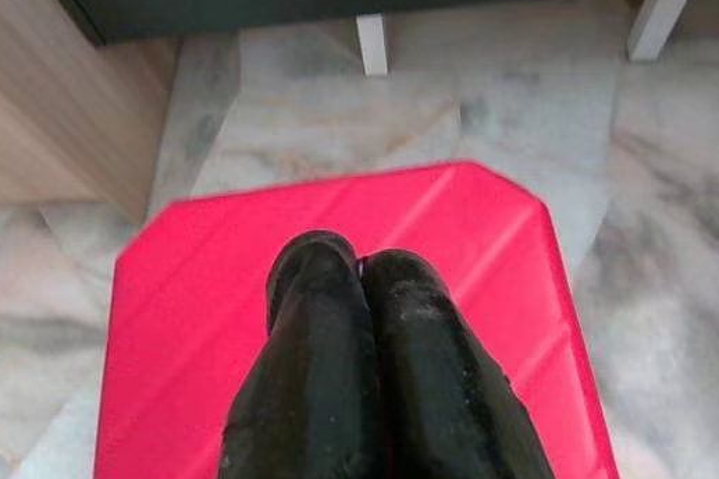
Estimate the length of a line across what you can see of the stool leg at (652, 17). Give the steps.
Physical span ≈ 5.0 cm
Endpoints: (640, 11), (672, 27)
Span in pixels = √((672 - 640)² + (27 - 11)²) = 36 px
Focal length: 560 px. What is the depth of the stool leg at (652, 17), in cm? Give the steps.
Distance from the camera = focal length · physical span / span in pixels = 560 · 5.0 / 36 = 77.8 cm
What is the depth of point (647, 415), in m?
0.646
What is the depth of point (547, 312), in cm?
28.6
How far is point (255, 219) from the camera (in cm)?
34.1
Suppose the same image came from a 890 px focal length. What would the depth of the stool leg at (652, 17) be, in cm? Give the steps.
Distance from the camera = focal length · physical span / span in pixels = 890 · 5.0 / 36 = 123.6 cm
